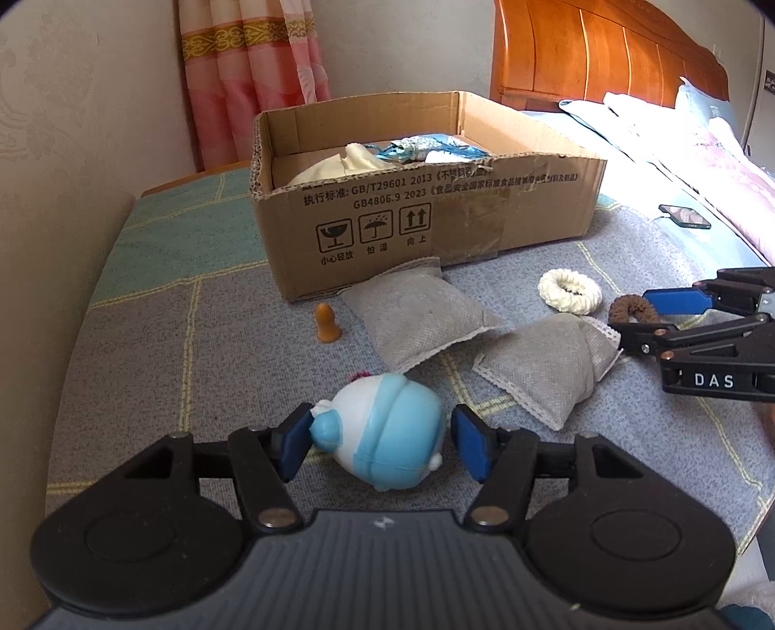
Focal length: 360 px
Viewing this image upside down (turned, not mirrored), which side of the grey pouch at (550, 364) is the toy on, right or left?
Right

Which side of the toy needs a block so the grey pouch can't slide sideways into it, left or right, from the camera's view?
Right

